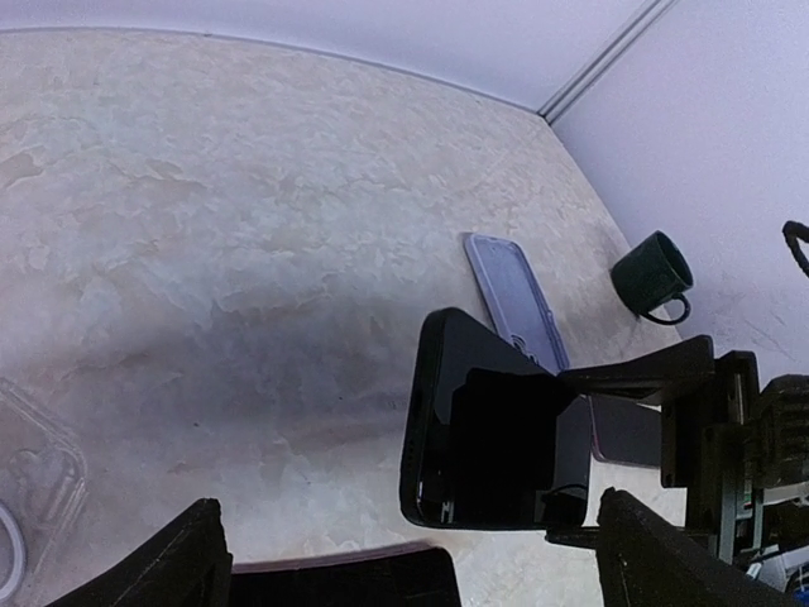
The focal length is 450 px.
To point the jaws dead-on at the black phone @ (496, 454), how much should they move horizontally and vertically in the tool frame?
3.0 cm to the right, 2.5 cm down
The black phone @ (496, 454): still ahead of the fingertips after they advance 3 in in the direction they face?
no
